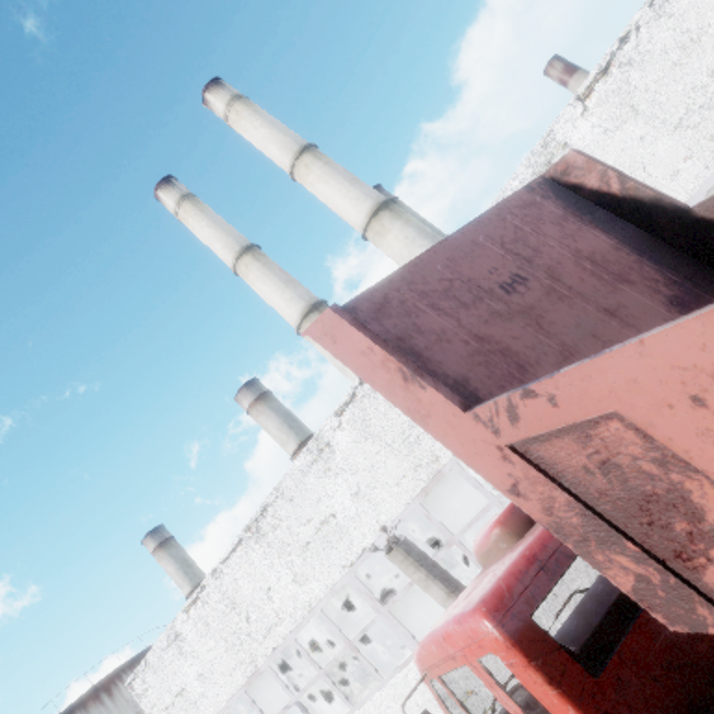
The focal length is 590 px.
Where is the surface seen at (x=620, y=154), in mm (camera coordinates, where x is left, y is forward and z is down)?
(-4693, 11877, -3620)

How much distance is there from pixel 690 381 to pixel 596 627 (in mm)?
5197

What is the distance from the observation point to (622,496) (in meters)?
2.97

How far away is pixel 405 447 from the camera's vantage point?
540 inches

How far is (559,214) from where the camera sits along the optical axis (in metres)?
5.39

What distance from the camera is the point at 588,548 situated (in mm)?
3234

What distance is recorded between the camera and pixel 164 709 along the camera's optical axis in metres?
17.2

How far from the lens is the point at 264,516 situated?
15348 mm

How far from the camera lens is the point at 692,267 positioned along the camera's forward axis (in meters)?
5.19

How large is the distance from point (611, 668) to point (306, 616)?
11.8 m

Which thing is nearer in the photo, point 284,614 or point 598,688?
point 598,688

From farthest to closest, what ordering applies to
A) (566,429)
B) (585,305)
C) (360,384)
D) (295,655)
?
(295,655), (360,384), (585,305), (566,429)

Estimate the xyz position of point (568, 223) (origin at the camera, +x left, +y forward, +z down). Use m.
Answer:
(-1.72, 5.32, -1.09)

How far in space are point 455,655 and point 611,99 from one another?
10561 millimetres

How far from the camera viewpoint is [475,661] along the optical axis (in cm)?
492

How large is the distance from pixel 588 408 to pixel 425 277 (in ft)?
6.57

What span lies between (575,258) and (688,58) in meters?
8.65

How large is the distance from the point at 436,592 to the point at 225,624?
1079 centimetres

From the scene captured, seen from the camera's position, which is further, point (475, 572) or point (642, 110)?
point (475, 572)

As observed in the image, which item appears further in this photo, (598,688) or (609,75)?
(609,75)

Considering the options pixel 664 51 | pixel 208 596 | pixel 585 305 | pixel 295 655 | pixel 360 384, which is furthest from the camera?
pixel 295 655

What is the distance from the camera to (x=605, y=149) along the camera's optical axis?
1196 cm

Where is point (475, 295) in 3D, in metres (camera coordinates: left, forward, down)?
(-0.83, 4.51, -0.43)
